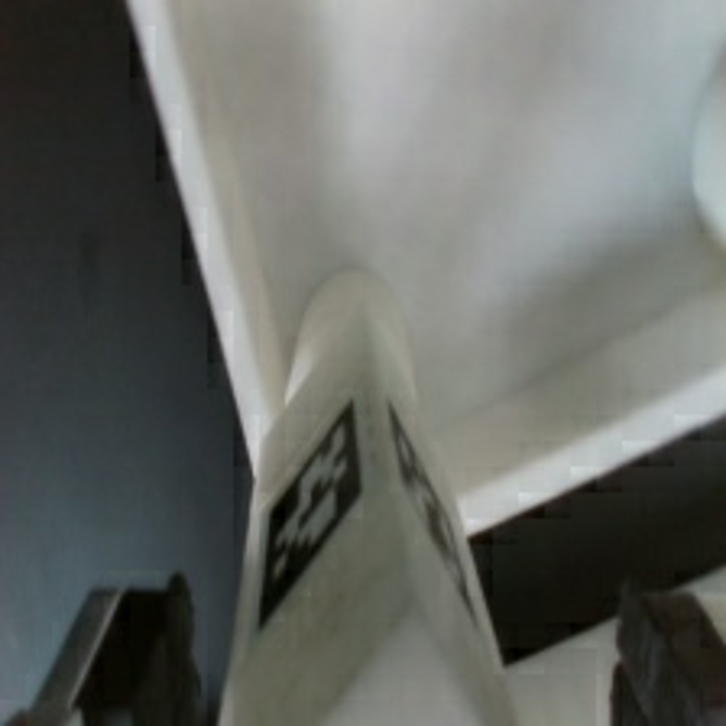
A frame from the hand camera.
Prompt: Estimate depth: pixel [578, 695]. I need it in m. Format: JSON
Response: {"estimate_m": 0.161}

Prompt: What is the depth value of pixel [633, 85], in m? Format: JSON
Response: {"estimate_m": 0.139}

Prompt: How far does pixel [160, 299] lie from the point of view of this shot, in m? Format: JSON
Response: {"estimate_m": 0.148}

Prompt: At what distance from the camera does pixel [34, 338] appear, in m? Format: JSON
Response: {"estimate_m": 0.150}

